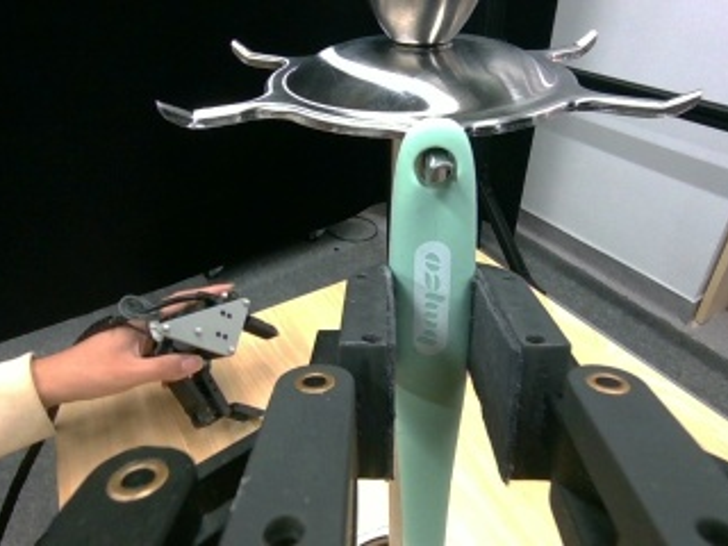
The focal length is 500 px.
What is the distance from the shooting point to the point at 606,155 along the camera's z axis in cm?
154.6

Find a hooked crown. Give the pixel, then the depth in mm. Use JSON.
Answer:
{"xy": [419, 78], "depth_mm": 113}

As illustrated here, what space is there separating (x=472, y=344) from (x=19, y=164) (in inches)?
52.52

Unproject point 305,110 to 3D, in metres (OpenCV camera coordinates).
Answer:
(-0.013, -0.038, 0.115)

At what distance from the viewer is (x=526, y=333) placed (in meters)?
0.076

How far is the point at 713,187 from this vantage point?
1283 mm

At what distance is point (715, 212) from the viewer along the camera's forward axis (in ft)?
4.270

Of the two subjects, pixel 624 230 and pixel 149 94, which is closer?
pixel 149 94

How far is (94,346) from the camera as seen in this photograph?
1.511 ft

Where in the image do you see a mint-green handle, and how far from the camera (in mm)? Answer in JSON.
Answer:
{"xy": [431, 299], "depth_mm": 101}

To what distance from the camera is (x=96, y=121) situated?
1.188 m

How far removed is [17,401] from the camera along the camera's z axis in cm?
43.4

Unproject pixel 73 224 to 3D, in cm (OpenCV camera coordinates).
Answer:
(-73.0, -12.4, 127.9)

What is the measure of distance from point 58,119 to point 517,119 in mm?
1303

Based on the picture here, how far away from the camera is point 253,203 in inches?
62.06

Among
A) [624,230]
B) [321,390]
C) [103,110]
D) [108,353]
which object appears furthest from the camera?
[624,230]

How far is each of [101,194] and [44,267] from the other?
0.773 feet

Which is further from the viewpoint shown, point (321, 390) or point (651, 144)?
point (651, 144)

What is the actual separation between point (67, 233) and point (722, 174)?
170.4 cm
